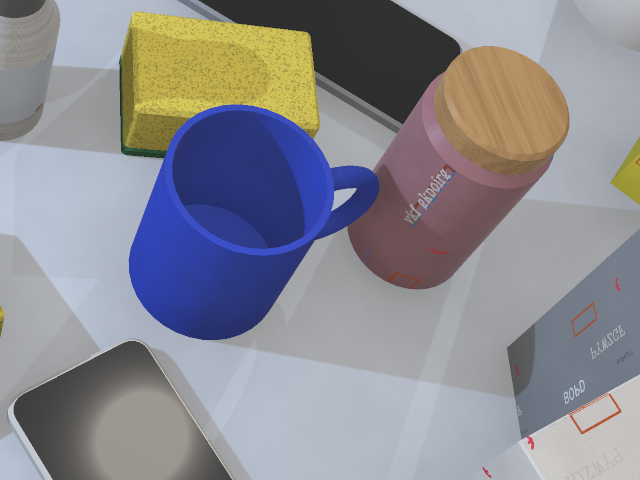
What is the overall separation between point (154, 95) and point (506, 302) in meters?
0.203

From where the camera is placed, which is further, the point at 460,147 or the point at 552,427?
the point at 460,147

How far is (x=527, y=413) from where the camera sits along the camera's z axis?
0.563 meters

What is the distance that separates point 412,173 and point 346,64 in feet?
0.437

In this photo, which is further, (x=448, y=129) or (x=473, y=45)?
(x=473, y=45)

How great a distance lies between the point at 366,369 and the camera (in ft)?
1.836

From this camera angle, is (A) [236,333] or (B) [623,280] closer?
(B) [623,280]

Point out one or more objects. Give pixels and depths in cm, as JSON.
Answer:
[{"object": "mug", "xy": [241, 203], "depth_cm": 56.4}, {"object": "sponge", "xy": [208, 75], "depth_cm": 56.2}]

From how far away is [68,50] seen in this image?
1.944 ft

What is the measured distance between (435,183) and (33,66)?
180mm

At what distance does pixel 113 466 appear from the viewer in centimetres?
49.3

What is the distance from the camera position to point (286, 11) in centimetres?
63.7

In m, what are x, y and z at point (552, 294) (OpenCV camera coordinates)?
(0.119, 0.028, 0.613)

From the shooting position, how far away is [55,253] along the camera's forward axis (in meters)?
0.539

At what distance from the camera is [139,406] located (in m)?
0.508

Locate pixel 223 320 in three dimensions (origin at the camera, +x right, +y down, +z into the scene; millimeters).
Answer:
(-42, 35, 524)

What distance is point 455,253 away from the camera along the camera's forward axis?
552mm

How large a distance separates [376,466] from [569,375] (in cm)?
9.5
